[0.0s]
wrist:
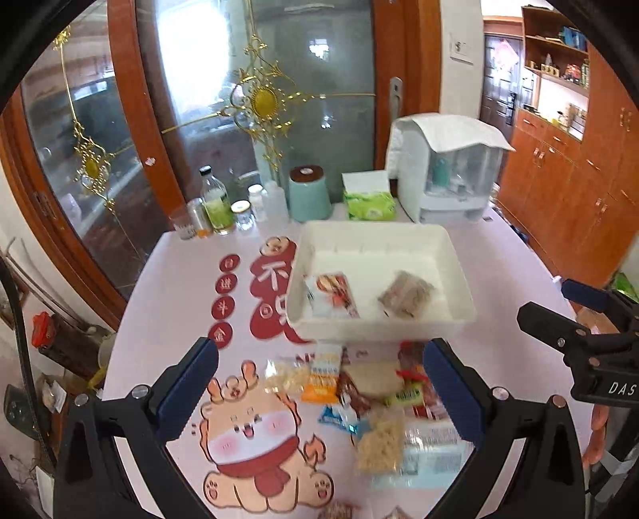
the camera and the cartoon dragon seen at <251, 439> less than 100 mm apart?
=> Nope
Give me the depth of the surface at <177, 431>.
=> About 62 mm
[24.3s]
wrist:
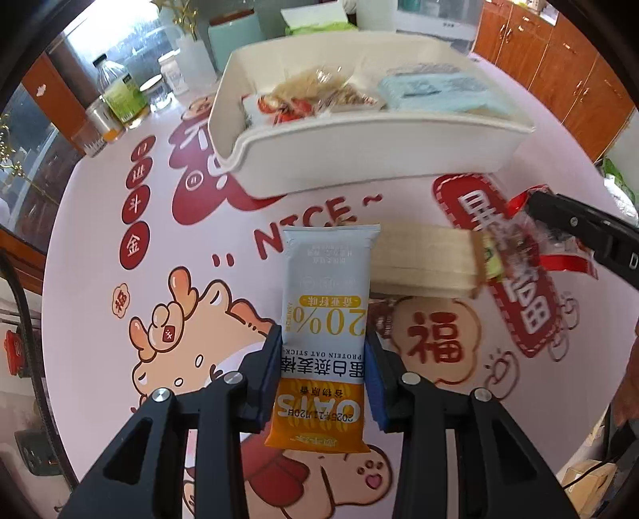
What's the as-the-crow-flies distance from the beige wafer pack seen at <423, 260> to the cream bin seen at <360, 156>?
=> About 95 mm
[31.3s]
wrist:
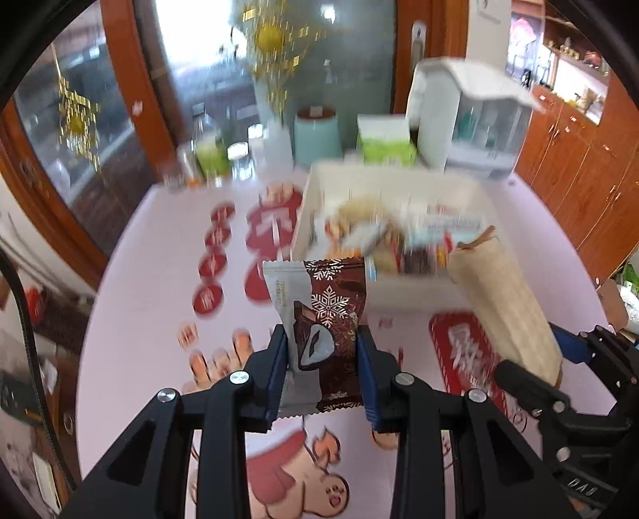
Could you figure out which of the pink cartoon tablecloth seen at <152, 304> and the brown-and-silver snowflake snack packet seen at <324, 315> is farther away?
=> The pink cartoon tablecloth
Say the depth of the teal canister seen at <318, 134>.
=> About 453 mm
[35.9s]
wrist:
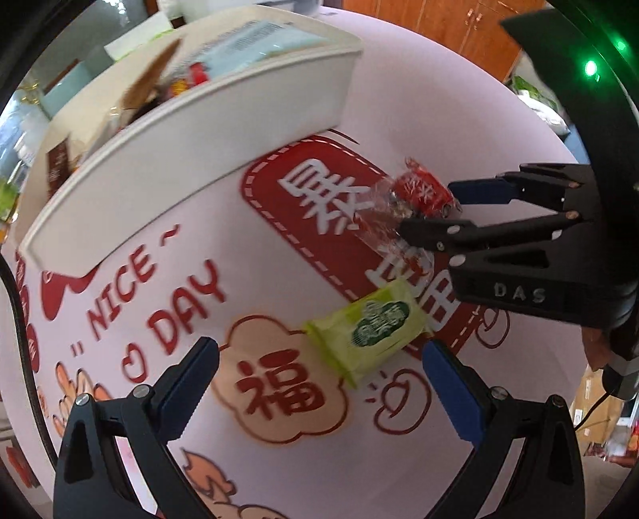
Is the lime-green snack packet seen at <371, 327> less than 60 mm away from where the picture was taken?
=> Nope
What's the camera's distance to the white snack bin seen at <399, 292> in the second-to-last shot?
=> About 275 mm
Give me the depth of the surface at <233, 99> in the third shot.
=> About 450 mm
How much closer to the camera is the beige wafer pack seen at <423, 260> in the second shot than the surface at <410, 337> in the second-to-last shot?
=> 130 mm
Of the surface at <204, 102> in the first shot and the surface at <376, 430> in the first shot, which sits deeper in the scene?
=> The surface at <204, 102> in the first shot
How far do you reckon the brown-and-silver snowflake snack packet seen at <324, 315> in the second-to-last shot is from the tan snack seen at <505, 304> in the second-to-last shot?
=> About 97 mm
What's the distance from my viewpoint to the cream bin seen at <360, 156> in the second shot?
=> About 180 mm
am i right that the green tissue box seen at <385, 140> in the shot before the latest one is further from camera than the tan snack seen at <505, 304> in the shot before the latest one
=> Yep
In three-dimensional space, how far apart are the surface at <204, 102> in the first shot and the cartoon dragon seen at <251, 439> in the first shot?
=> About 719 mm
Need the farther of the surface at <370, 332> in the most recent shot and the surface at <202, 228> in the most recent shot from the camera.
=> The surface at <202, 228> in the most recent shot
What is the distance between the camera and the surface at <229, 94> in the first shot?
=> About 460 mm
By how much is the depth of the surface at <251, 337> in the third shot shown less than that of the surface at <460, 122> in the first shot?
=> 97 mm
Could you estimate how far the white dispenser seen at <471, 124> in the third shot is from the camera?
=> About 369 mm
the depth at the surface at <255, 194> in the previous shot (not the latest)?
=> About 491 mm
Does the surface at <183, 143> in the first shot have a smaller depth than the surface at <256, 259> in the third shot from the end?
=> Nope
